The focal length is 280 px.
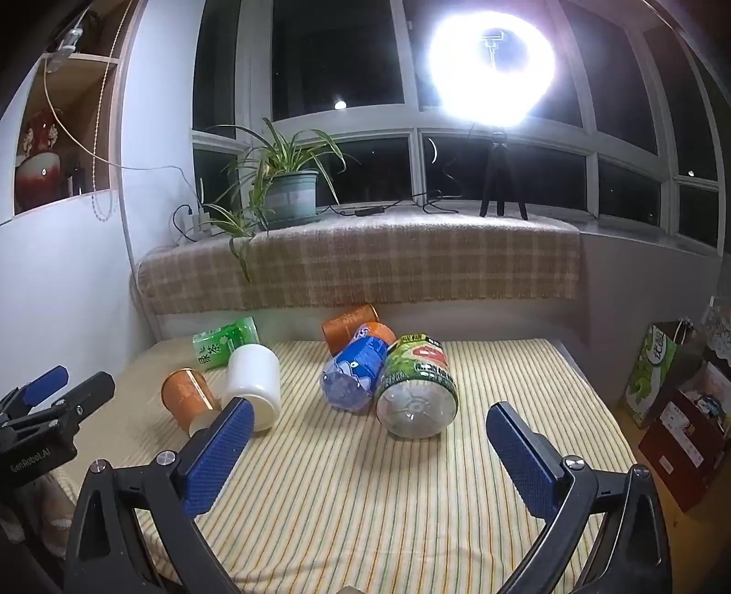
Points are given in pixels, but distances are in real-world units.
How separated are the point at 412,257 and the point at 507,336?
227 millimetres

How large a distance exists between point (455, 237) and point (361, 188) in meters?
0.84

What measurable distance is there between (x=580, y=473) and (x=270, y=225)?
1.907 feet

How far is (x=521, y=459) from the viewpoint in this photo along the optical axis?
75 millimetres

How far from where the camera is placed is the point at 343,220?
0.52m

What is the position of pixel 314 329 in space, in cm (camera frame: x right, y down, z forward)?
(-9.5, 2.3, 50.2)

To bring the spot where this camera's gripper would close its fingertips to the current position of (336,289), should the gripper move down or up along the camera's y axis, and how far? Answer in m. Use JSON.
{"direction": "up", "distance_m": 0.082}

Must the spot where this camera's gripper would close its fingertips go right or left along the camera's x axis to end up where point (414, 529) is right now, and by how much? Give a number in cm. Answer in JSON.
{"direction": "right", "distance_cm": 3.8}

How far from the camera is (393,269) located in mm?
440

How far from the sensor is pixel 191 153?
639mm

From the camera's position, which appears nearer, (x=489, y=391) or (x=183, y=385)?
(x=183, y=385)

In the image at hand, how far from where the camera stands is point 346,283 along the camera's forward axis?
45.7cm

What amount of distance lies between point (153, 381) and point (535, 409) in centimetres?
59.1

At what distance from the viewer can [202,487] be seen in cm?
6.3

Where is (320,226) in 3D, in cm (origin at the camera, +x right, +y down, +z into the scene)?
(-7.9, -15.6, 46.6)

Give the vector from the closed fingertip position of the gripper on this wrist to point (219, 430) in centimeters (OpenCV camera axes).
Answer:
(-5.2, 0.3, -4.7)

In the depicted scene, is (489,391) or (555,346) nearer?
(489,391)

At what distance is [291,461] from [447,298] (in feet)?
1.12

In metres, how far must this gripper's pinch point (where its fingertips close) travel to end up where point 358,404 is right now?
0.19

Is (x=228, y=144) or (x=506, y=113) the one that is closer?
(x=506, y=113)

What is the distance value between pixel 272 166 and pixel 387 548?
646 mm

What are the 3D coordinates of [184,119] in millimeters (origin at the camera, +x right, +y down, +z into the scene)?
(-559, -607, 564)

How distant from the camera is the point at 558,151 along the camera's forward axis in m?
0.90

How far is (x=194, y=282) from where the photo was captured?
486mm

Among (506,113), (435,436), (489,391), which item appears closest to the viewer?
(435,436)

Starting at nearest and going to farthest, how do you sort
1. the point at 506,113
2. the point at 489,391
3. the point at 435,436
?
the point at 435,436
the point at 489,391
the point at 506,113

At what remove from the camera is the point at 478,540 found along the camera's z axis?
16.0 centimetres
